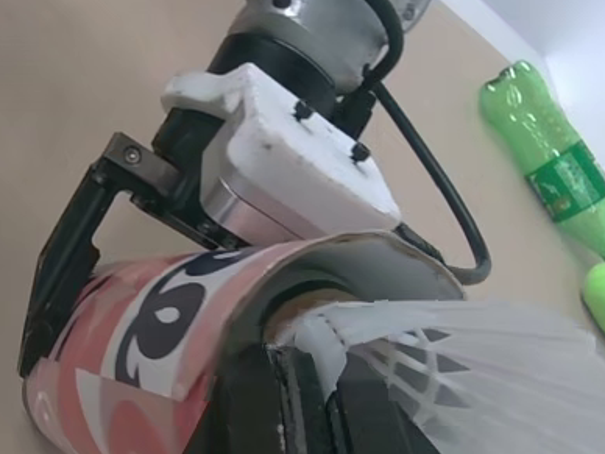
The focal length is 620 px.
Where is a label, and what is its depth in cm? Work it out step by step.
Position in the image: (569, 184)
Edges: (554, 159), (586, 207)
Size in the image = √((586 - 554)² + (207 - 159)²) = 58 px
Real size ≈ 5.6 cm
Depth = focal length · real size / size in the image = 620 · 5.6 / 58 = 59.9 cm
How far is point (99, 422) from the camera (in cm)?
14.1
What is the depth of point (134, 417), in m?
0.122
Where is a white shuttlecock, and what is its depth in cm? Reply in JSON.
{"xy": [510, 387], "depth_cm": 11.1}
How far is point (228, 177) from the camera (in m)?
0.146
